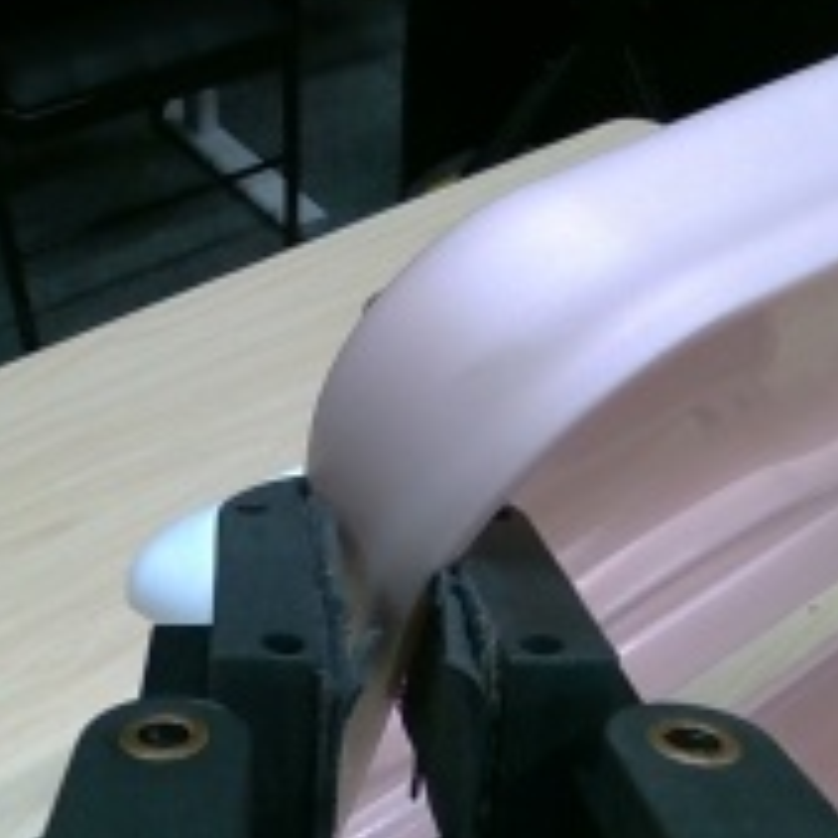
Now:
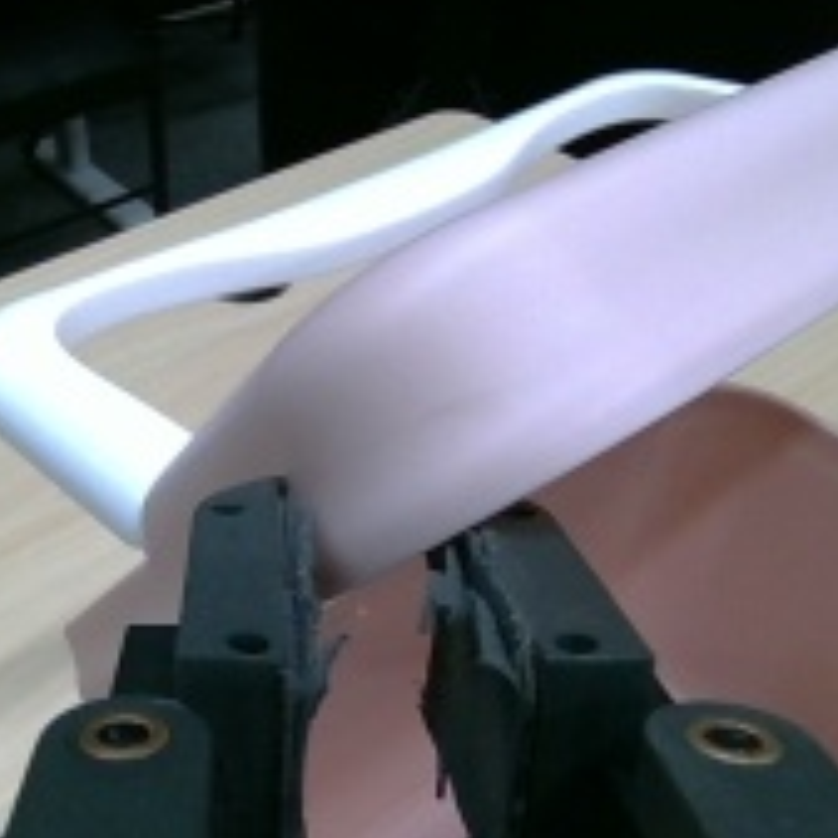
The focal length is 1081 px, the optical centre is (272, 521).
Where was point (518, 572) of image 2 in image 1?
on the gripper
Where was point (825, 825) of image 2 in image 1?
on the gripper
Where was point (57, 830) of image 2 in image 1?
on the gripper
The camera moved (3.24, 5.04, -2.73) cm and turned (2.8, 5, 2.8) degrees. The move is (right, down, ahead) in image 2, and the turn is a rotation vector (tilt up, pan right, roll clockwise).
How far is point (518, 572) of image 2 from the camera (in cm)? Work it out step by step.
Same point in image 1: it moves with the camera, so can't triangulate
Estimated depth ~ 8.7 cm
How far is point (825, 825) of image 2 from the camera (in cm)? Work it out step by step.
Same point in image 1: it moves with the camera, so can't triangulate
Estimated depth ~ 6.2 cm
